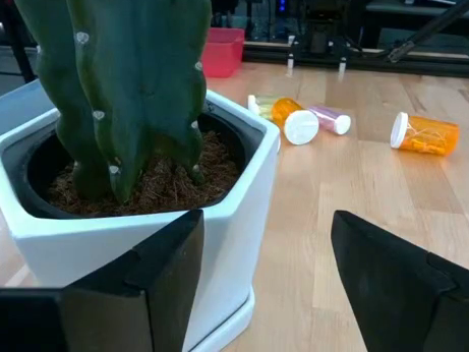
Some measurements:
left/right shift for the white pot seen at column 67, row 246: 0.068 m left
the white cap seen at column 302, row 123 fingertip range: 0.334 m
the small orange bottle seen at column 422, row 134 L-R distance from jaws: 0.218 m right
